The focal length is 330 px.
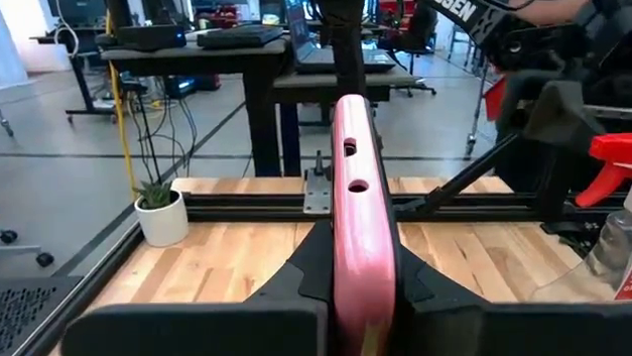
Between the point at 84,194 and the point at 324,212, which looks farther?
the point at 84,194

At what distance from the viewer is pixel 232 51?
2.609ft

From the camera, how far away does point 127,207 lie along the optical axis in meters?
2.099

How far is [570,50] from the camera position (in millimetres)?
361

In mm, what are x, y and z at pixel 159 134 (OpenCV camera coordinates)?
(-1569, -434, 3280)

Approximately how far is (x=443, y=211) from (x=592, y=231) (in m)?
0.260

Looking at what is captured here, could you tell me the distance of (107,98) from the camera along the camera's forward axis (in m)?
3.944

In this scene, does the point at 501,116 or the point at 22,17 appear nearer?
the point at 501,116

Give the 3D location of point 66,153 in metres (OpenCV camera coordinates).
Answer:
(-2.242, -0.216, 2.914)

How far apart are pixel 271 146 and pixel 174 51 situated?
13.26 inches

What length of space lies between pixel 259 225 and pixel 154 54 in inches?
20.87

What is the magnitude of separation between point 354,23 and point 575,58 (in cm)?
27.3

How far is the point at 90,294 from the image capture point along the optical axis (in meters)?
0.449

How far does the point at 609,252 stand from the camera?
26.2 centimetres

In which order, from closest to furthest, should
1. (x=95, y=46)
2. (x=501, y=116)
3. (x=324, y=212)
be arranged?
1. (x=501, y=116)
2. (x=324, y=212)
3. (x=95, y=46)

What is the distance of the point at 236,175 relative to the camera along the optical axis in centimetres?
246.8

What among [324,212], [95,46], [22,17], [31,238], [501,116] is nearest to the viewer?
[501,116]

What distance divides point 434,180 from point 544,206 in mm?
223

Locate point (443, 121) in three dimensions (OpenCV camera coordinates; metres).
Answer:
(1.315, -0.584, 3.371)

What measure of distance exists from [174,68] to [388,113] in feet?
10.190

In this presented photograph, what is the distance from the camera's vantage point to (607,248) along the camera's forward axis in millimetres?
264

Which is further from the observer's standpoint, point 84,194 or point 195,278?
point 84,194

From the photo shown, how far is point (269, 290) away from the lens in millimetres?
62
